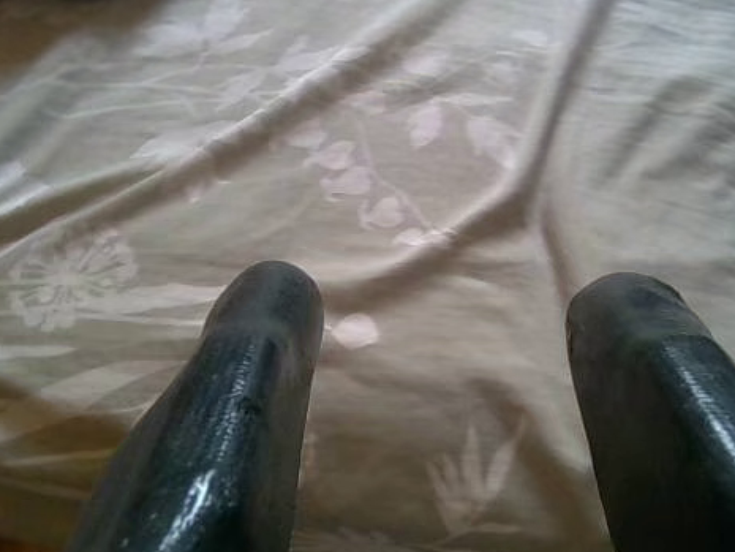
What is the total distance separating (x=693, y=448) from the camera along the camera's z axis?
0.201 feet

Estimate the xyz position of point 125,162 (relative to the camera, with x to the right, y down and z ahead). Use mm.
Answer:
(-134, -63, 359)

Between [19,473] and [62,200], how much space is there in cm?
14.1

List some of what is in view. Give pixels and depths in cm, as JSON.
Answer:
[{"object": "flowery grey sheet", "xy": [411, 128], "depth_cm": 38.4}]

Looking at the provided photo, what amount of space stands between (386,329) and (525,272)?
85 mm

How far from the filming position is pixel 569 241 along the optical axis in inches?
14.05

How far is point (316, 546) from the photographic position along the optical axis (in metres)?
0.360

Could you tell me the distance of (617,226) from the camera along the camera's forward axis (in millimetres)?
362

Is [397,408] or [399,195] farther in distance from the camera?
[399,195]

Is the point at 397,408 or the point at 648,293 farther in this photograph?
the point at 397,408

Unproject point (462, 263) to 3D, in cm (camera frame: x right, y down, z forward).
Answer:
(5.1, -0.7, 34.6)

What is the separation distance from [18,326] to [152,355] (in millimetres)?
68

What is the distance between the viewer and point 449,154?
377mm

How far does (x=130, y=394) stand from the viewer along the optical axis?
31.3cm

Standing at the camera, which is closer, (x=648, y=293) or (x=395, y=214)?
(x=648, y=293)

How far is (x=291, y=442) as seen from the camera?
0.262 ft

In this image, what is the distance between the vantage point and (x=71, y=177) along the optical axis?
35.2cm

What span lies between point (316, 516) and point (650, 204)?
10.16 inches
